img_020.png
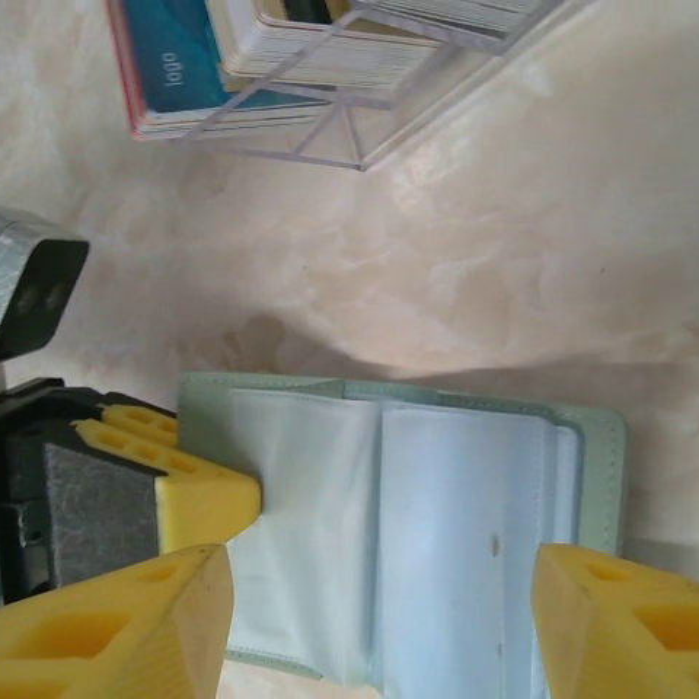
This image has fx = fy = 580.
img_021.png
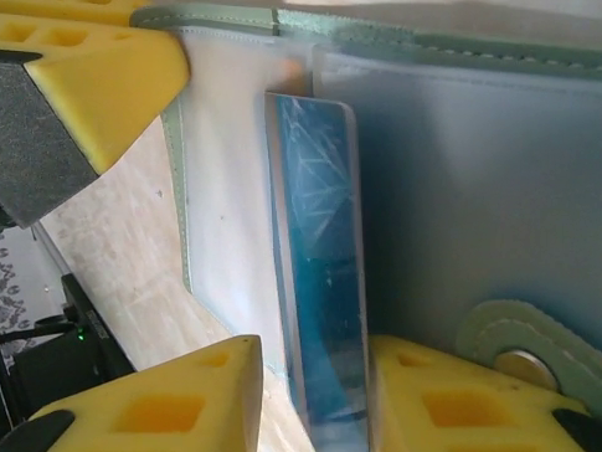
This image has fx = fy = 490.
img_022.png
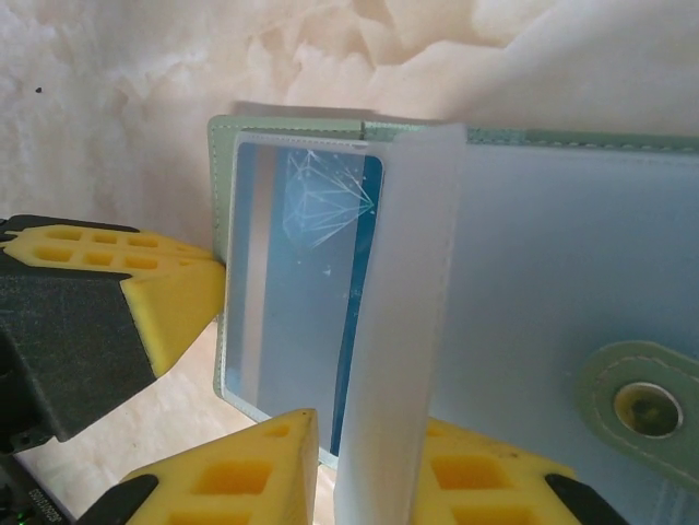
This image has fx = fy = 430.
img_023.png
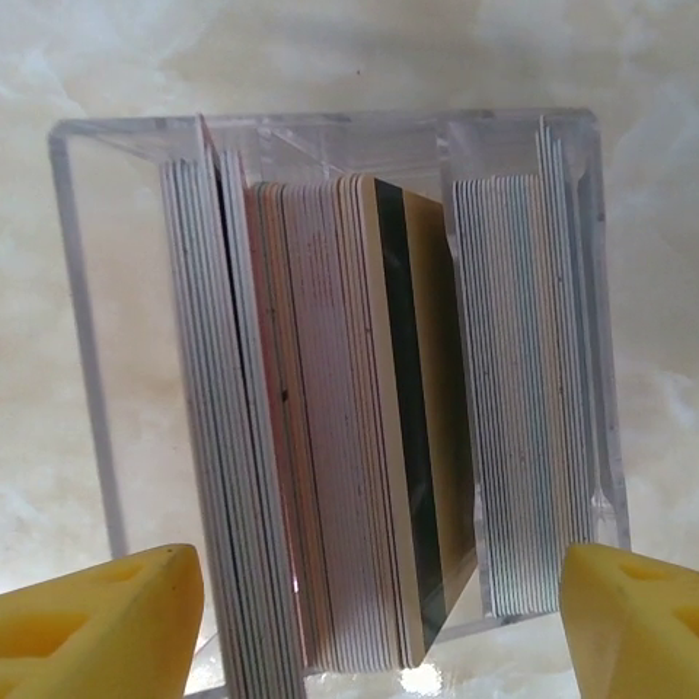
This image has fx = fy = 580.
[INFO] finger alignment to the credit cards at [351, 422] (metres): left by 0.005; up by 0.022
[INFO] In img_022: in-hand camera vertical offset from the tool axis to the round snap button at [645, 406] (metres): up by 0.019
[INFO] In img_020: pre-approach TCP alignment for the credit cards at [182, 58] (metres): left by 0.057; up by 0.078
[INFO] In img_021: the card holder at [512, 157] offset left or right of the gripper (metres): right by 0.029
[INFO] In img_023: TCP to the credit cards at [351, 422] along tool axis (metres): 0.010
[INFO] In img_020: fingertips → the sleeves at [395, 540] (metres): 0.099
